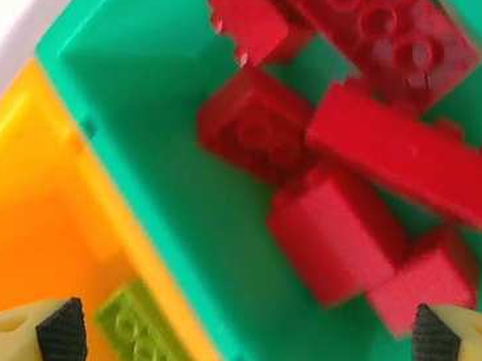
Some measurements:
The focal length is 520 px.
Ignoring left-right and up-down, how far ahead of the fingers along the approach axis is the green bin at (x=139, y=76)? Answer: 4.5 in
In the wrist-mounted camera's picture, how far above or below the tool's aim does the green bin at (x=139, y=76) appear? Answer: 0.3 in up
hmm, the green bin at (x=139, y=76)... left of my hand or right? Answer: Left
